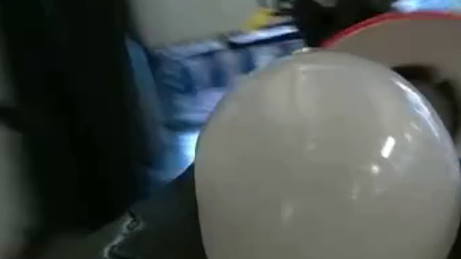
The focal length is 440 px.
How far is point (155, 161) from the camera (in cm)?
326.2
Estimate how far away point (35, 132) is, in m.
2.93
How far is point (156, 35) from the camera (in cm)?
298.7
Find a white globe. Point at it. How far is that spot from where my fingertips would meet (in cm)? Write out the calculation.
Where the fingertips would meet: at (330, 172), depth ≈ 10.9 cm
White globe: at (327, 165), depth ≈ 7.9 cm
Forward = object depth - fingertip depth = 7.9 - 10.9 = -3.0 cm
Right of the fingertips ≈ -0.4 cm
Down from the fingertips ≈ -0.6 cm
Straight-line distance = sqrt(forward^2 + right^2 + down^2) = sqrt((-3.0)^2 + (-0.4)^2 + (-0.6)^2) = 3.1 cm
